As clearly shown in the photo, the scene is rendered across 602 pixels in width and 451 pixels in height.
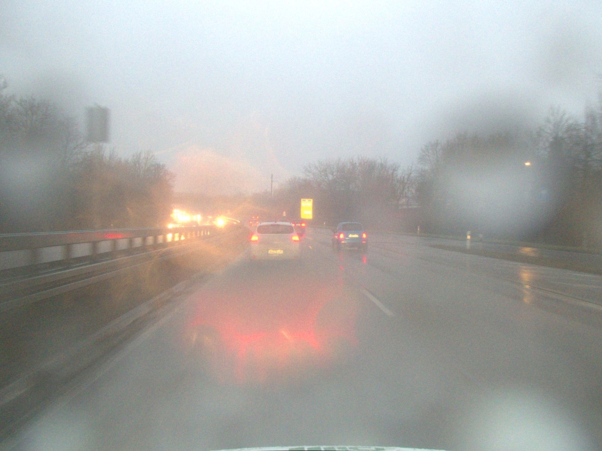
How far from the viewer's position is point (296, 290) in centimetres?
1906

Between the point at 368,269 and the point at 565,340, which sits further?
the point at 368,269

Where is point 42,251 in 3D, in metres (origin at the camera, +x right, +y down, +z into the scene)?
(-3.58, 0.35, 8.43)

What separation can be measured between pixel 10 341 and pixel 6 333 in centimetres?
31

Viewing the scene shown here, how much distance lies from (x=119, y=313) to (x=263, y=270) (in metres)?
9.54

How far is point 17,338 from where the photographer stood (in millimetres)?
7342

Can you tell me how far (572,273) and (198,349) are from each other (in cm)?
2133

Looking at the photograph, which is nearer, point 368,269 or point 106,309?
point 106,309

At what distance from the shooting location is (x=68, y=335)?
25.5ft

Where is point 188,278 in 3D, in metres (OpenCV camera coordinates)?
(-2.85, 1.28, 15.44)

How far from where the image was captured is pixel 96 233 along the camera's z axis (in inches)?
435

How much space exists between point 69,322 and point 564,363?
6.53 metres

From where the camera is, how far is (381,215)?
101 feet

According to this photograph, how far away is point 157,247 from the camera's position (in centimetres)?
1663

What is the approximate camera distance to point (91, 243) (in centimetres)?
1103

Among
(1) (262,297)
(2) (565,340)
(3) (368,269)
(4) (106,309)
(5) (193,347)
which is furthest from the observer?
(3) (368,269)

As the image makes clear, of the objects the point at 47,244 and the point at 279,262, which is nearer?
the point at 47,244

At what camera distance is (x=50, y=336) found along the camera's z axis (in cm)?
750

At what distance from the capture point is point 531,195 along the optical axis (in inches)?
996

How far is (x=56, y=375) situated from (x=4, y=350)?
3.64 feet

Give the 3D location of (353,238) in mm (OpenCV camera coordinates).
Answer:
(2639, 640, 30736)

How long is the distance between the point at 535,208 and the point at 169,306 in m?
18.9

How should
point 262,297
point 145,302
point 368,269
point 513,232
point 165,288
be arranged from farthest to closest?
1. point 368,269
2. point 513,232
3. point 262,297
4. point 165,288
5. point 145,302
